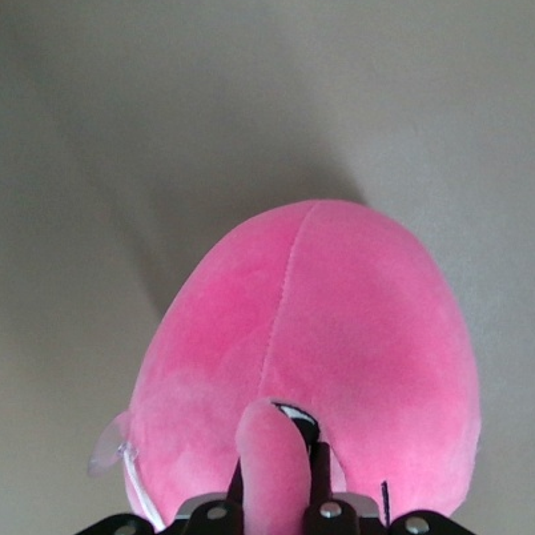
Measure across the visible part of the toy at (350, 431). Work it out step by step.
Real size ≈ 13.5 cm
Opposite edges: (175, 300), (454, 509)
Size in pixels = √((454 − 175)² + (509 − 300)²) = 349 px
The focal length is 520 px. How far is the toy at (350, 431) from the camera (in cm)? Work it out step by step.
Depth = focal length × real size / size in pixels = 520 × 13.5 / 349 = 20.1 cm
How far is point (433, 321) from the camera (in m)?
0.204
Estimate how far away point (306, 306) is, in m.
0.188
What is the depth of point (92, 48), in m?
0.358
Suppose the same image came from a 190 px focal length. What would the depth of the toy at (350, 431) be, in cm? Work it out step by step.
Depth = focal length × real size / size in pixels = 190 × 13.5 / 349 = 7.3 cm
